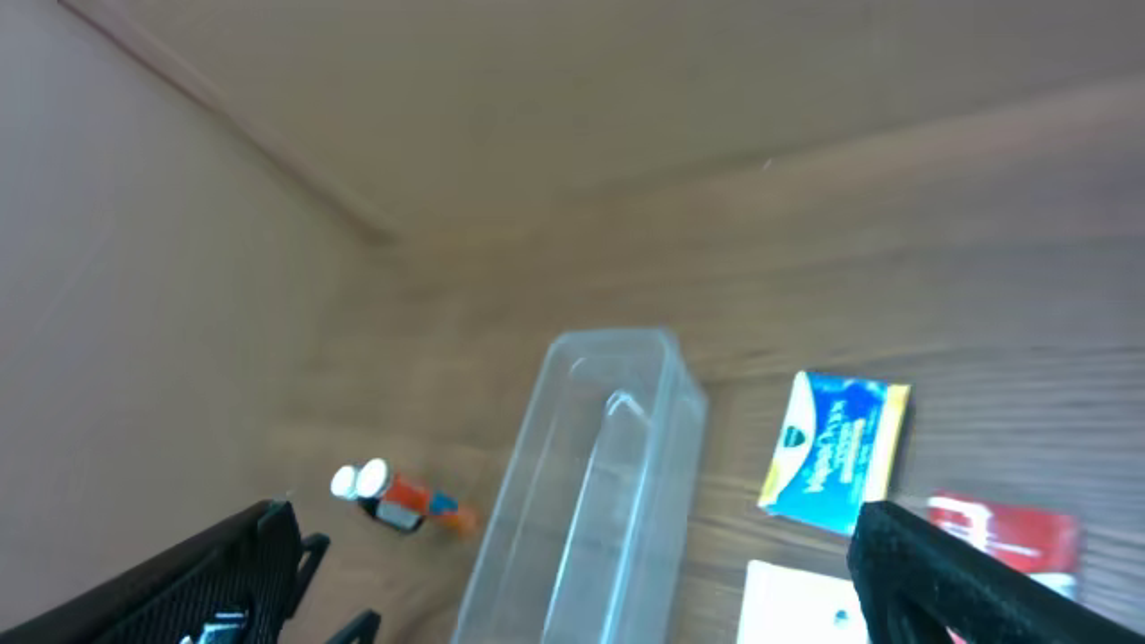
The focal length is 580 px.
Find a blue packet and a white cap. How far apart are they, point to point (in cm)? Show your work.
Blue packet: pixel (829, 474), depth ~ 41.1 cm
White cap: pixel (371, 483), depth ~ 53.1 cm
Offset across the image ~ 36.8 cm
Depth offset = 53.1 - 41.1 = 12.0 cm
Distance = sqrt(offset across the image**2 + depth offset**2) = sqrt(36.8**2 + 12.0**2) = 38.7 cm
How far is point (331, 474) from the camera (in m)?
0.807
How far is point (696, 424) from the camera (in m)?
0.521
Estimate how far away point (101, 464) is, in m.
0.838
